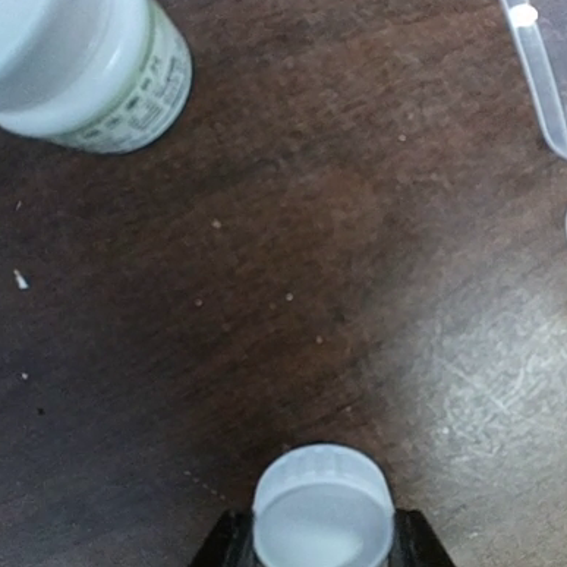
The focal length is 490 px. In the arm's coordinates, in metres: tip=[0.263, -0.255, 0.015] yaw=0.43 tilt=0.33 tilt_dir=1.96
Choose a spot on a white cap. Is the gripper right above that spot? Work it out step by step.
White cap: at (321, 514)
Where the gripper would land: (321, 535)
Offset right in the image ≈ 0.000 m
Offset up in the image ≈ 0.009 m
Image right, in the arm's axes = (cos(yaw), sin(yaw)) = (cos(0.43), sin(0.43)) = (0.909, 0.417)
Image up, in the arm's axes = (-sin(yaw), cos(yaw)) = (-0.417, 0.909)
Move = offset right · image right + offset up · image up = 0.000 · (0.909, 0.417) + 0.009 · (-0.417, 0.909) = (-0.004, 0.008) m
Target = tip + move = (0.263, -0.255) + (-0.004, 0.008) = (0.259, -0.247) m
Length of the move = √((-0.004)² + 0.008²) = 0.009 m
Lined up (within 0.02 m)? 0.009 < 0.02, so yes
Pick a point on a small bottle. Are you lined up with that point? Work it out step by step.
Small bottle: at (41, 32)
Where the gripper would land: (321, 535)
Offset right in the image ≈ -0.031 m
Offset up in the image ≈ 0.082 m
Image right, in the arm's axes = (cos(yaw), sin(yaw)) = (cos(0.43), sin(0.43)) = (0.909, 0.417)
Image up, in the arm's axes = (-sin(yaw), cos(yaw)) = (-0.417, 0.909)
Move = offset right · image right + offset up · image up = -0.031 · (0.909, 0.417) + 0.082 · (-0.417, 0.909) = (-0.062, 0.062) m
Target = tip + move = (0.263, -0.255) + (-0.062, 0.062) = (0.201, -0.193) m
Length of the move = √((-0.062)² + 0.062²) = 0.088 m
Lined up (within 0.02 m)? 0.088 ≥ 0.02, so no
